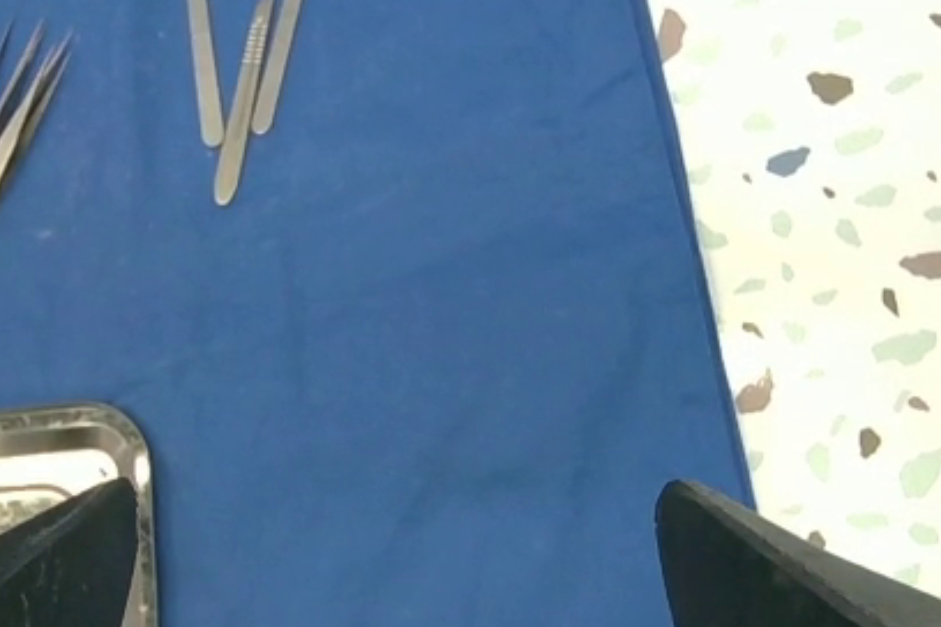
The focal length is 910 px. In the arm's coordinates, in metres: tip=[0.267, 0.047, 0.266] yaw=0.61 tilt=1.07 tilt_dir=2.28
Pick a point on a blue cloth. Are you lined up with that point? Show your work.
Blue cloth: pixel (418, 379)
Going straight down, the gripper lands at: (509, 539)
Offset right in the picture ≈ -0.038 m
Offset up in the picture ≈ 0.070 m
Picture right, in the arm's axes = (cos(yaw), sin(yaw)) = (cos(0.61), sin(0.61)) = (0.820, 0.573)
Picture up, in the arm's axes = (-sin(yaw), cos(yaw)) = (-0.573, 0.820)
Move = offset right · picture right + offset up · picture up = -0.038 · (0.820, 0.573) + 0.070 · (-0.573, 0.820) = (-0.071, 0.036) m
Target = tip + move = (0.267, 0.047) + (-0.071, 0.036) = (0.196, 0.083) m
Length of the move = √((-0.071)² + 0.036²) = 0.080 m
Lined up (within 0.02 m)? 0.080 ≥ 0.02, so no
